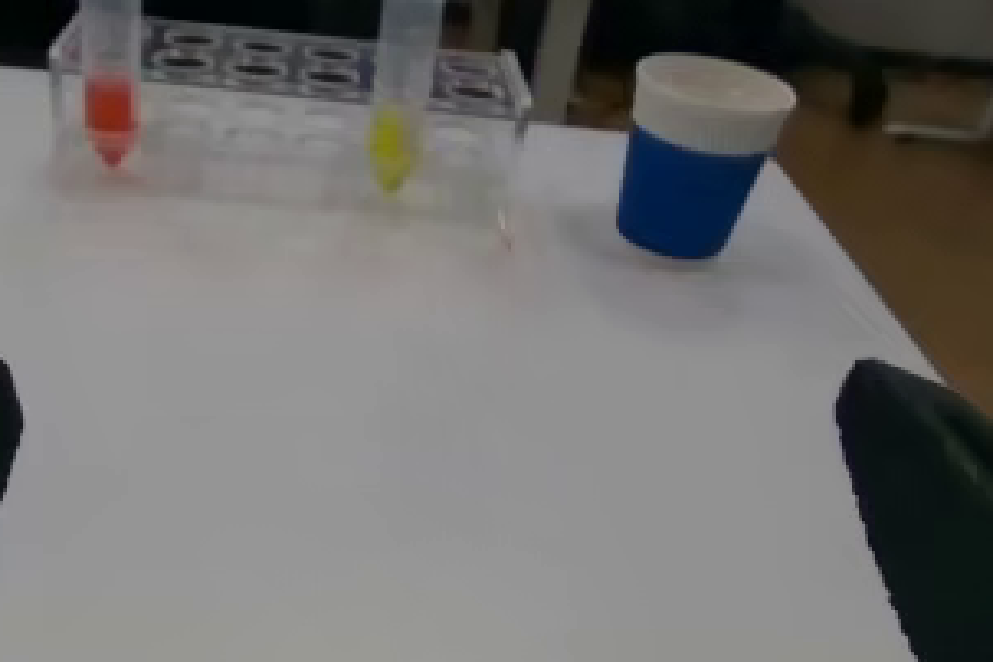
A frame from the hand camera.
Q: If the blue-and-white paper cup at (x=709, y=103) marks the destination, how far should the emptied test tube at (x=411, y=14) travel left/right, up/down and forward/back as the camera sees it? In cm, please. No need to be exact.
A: 14 to the right, 5 down and 2 back
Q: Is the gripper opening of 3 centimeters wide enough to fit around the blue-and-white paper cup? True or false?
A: false
